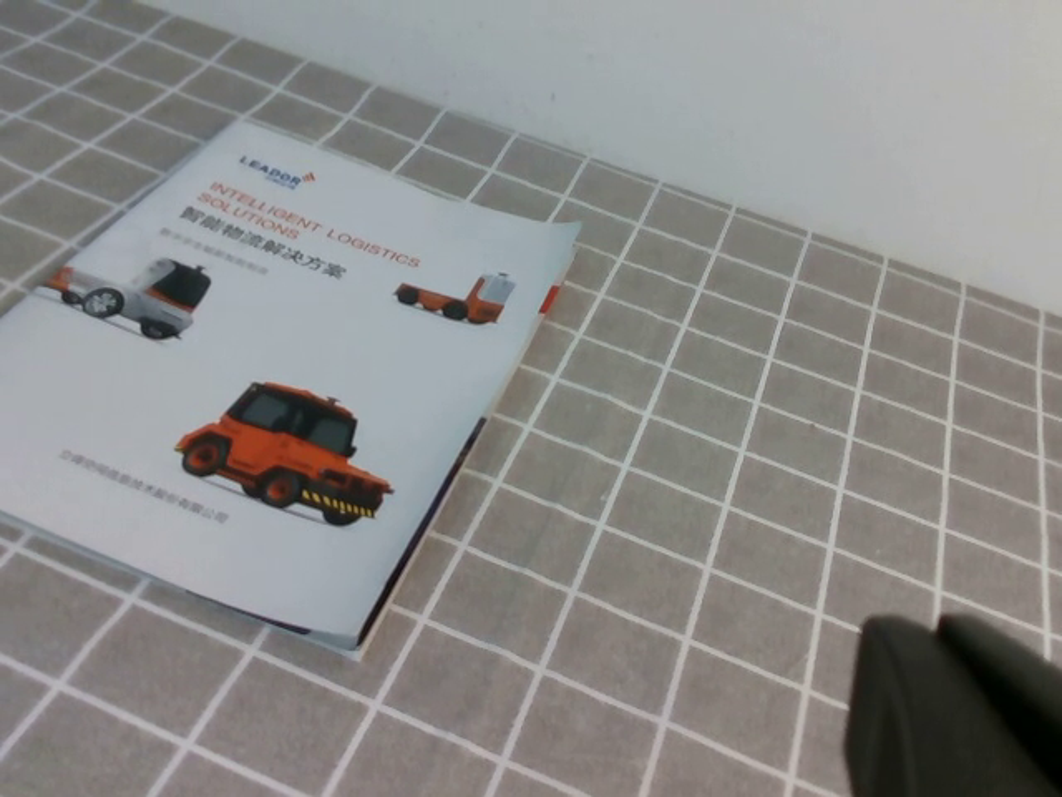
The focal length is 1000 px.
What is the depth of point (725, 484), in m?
0.47
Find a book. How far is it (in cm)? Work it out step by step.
Pixel: (282, 367)
Edge pixels: (49, 278), (473, 443)
Size in the image = sqrt((473 - 49)^2 + (443 - 278)^2) = 455 px
Physical size: about 20.3 cm
Distance = focal length * physical size / size in the image = 1000 * 20.3 / 455 = 44.6 cm
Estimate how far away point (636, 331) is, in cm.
52.9
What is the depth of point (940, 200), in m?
0.59
